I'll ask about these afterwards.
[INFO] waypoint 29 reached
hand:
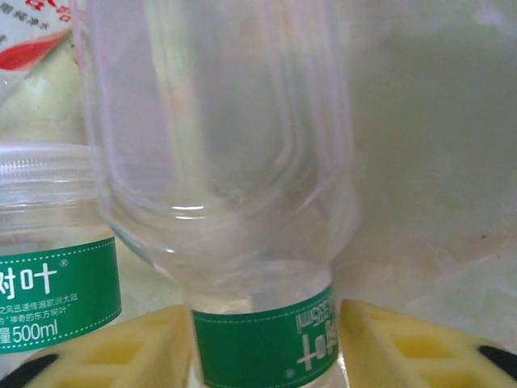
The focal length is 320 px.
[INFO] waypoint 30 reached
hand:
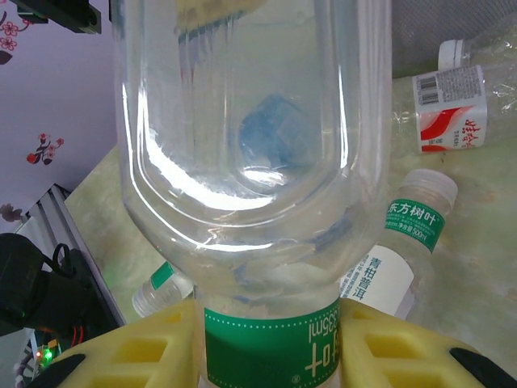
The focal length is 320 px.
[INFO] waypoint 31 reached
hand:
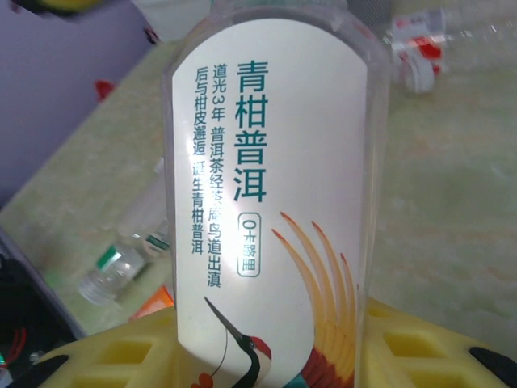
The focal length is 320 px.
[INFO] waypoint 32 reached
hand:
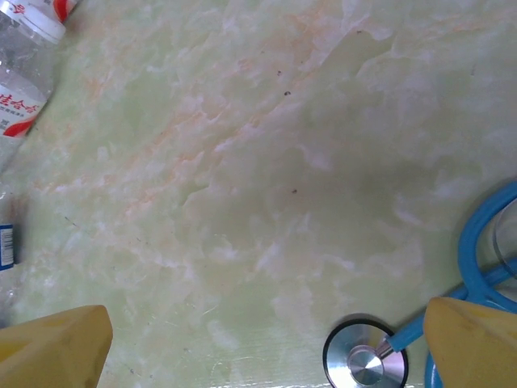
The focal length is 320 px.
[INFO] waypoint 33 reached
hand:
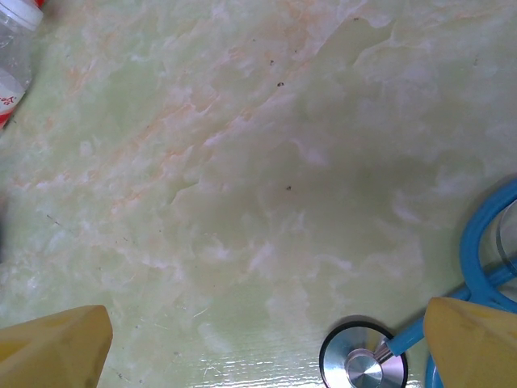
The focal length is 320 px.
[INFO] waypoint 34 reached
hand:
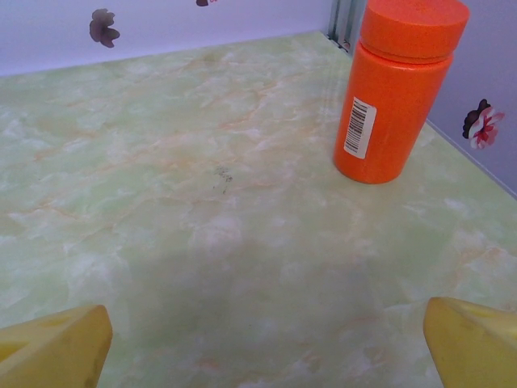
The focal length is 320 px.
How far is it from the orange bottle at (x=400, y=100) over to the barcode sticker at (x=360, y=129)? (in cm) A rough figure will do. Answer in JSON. {"estimate_cm": 3}
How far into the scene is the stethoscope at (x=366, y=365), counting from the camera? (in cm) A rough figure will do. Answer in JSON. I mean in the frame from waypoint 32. {"estimate_cm": 17}
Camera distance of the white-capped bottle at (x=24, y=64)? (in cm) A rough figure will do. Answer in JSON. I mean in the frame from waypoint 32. {"estimate_cm": 31}
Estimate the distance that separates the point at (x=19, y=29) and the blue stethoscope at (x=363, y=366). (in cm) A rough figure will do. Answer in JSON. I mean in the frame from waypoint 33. {"estimate_cm": 39}
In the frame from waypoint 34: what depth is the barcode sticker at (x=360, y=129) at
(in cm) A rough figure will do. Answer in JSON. {"estimate_cm": 20}
